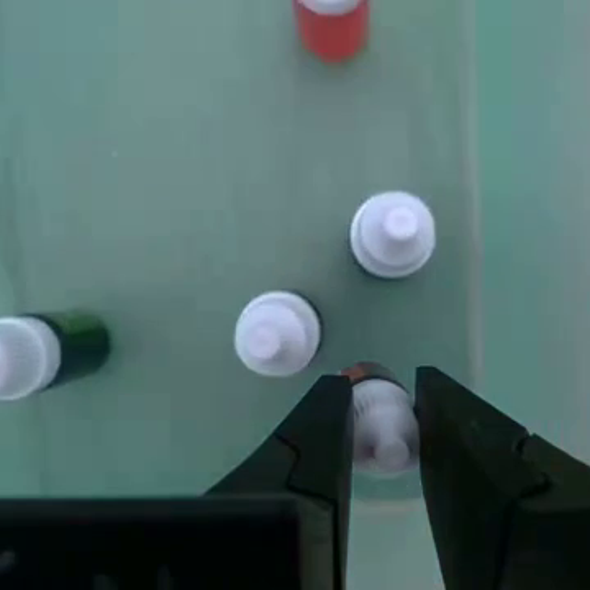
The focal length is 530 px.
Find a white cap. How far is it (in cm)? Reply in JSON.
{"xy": [390, 228], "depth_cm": 10.2}
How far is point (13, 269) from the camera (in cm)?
14.7
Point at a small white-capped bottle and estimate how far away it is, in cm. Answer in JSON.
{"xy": [12, 358], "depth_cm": 10.7}
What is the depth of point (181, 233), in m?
0.14
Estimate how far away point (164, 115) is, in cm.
14.5
